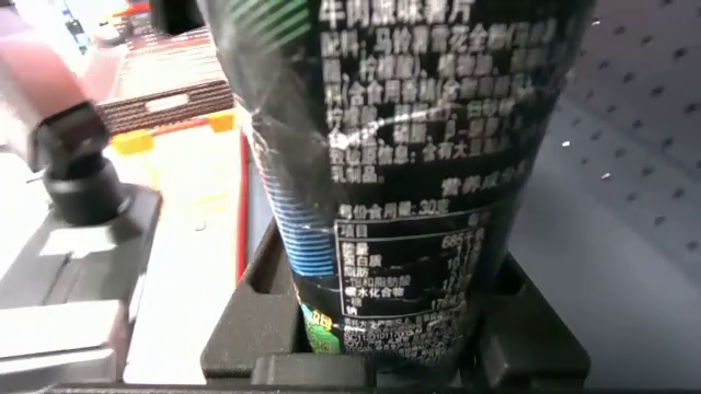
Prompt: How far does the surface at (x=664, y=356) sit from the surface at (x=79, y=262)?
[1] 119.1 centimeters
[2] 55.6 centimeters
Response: [2] 55.6 centimeters

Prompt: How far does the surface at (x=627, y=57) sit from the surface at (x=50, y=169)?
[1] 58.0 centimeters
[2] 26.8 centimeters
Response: [1] 58.0 centimeters

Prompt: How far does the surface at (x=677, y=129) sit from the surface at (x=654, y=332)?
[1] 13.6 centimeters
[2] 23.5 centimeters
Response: [1] 13.6 centimeters

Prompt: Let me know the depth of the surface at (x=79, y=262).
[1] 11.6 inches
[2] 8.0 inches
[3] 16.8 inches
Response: [3] 16.8 inches

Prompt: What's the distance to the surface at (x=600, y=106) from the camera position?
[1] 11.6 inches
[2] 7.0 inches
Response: [1] 11.6 inches

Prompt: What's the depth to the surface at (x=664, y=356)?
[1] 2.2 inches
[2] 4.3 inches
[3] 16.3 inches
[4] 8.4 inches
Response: [4] 8.4 inches

